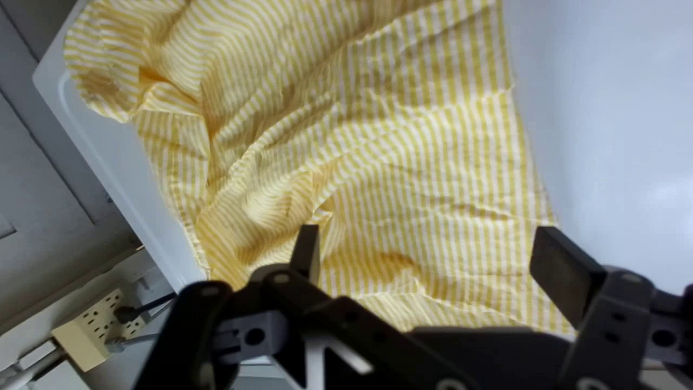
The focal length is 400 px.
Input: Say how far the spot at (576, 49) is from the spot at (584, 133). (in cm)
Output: 5.2 cm.
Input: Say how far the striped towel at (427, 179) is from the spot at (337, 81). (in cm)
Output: 10.3 cm.
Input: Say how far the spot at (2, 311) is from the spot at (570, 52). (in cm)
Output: 82.4 cm.
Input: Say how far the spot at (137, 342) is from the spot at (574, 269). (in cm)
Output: 66.4 cm.
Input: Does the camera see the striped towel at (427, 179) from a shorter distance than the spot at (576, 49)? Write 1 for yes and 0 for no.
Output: 0
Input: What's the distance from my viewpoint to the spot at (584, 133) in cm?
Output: 25.1 cm.
